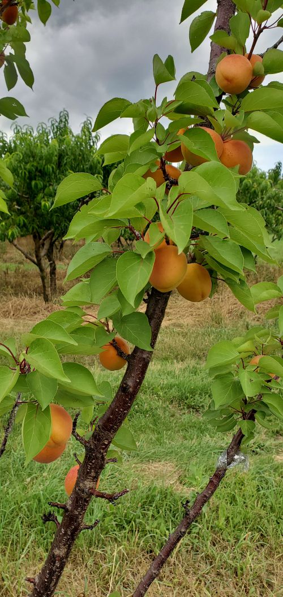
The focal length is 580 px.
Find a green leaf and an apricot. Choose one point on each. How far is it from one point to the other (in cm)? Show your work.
Green leaf: at (35, 429), depth ≈ 50.2 cm
Apricot: at (56, 435), depth ≈ 58.0 cm
Offset in the image plane ≈ 2.4 cm
Depth offset = 58.0 - 50.2 = 7.8 cm
Distance = √(offset in the image plane² + depth offset²) = √(2.4² + 7.8²) = 8.2 cm
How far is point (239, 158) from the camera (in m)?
0.535
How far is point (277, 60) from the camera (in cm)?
53.7
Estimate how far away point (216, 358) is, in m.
0.694
